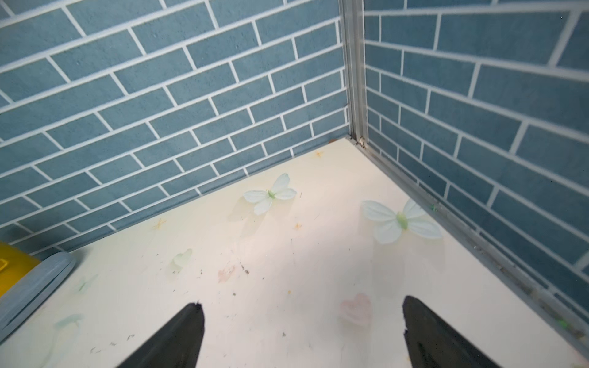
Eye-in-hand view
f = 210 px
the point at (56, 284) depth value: 39 cm.
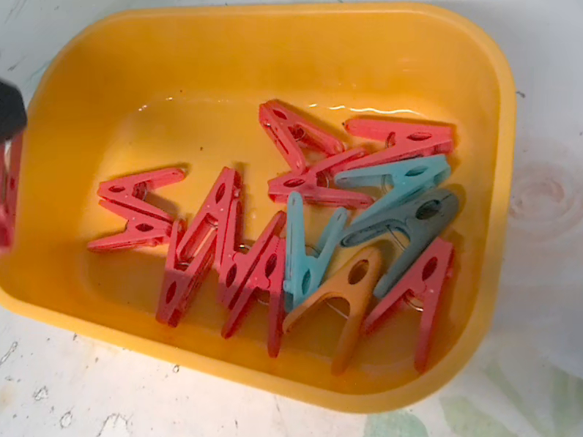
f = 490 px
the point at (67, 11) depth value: 39 cm.
